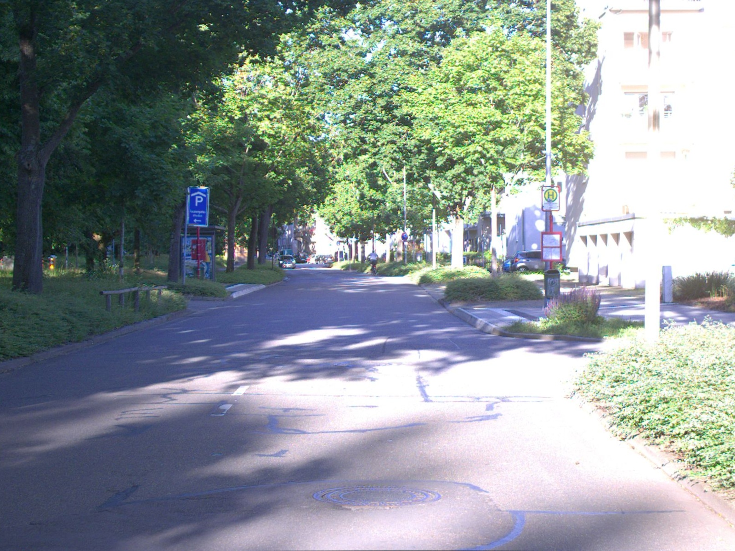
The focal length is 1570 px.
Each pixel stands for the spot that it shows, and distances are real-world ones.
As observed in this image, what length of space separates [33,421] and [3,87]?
2209 cm

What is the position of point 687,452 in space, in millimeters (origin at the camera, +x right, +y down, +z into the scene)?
(2095, 1149, 10264)

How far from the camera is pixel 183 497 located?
981cm

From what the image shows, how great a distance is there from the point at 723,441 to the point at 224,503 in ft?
10.6

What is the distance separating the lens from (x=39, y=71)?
98.8 feet

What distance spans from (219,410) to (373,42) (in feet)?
174

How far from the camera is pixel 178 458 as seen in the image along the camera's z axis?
11622 mm

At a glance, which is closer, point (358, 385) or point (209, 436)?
point (209, 436)

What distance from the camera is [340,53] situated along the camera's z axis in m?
67.1

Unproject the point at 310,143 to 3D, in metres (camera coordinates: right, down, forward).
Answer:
(-2.73, -6.30, 75.93)

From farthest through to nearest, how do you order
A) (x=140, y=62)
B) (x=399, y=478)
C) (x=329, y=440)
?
(x=140, y=62)
(x=329, y=440)
(x=399, y=478)

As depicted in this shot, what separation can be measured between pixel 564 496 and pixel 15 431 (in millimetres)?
5756

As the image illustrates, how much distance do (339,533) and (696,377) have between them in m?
4.59

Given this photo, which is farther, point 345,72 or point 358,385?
point 345,72

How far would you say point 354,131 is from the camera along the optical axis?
2643 inches

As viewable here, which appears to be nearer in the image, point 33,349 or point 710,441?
point 710,441

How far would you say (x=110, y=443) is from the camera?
1255 cm

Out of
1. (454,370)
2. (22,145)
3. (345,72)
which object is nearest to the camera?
(454,370)

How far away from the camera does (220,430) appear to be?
43.9 feet

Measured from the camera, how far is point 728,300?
36907 mm

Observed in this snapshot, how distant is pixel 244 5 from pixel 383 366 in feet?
29.9

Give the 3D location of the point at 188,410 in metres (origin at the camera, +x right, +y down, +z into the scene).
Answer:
(-1.74, 1.30, 15.28)

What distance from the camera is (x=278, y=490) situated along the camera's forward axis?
999 centimetres
